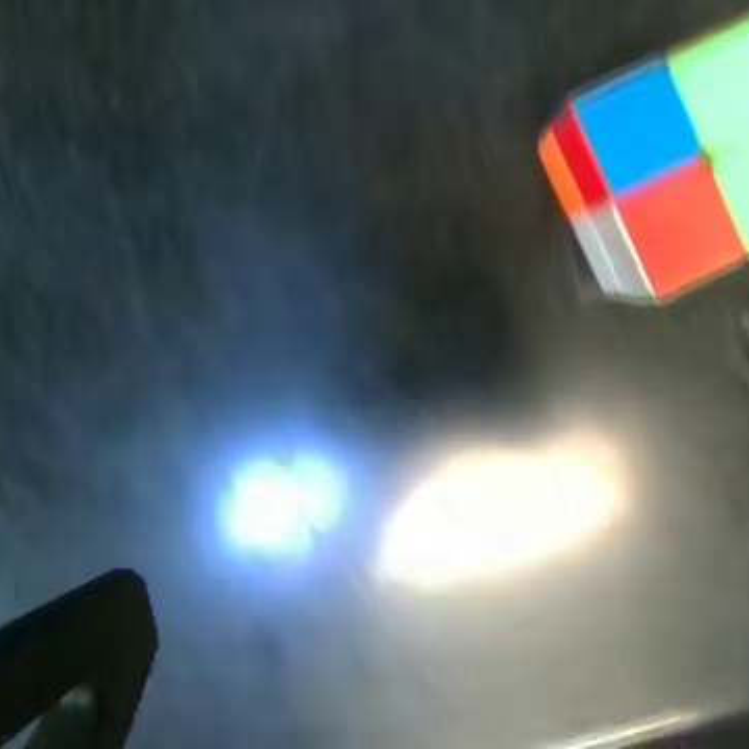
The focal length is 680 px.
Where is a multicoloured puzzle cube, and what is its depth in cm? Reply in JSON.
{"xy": [677, 152], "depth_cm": 15.8}
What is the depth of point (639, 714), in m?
0.23
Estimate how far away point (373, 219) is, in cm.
20.3
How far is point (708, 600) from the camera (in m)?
0.22
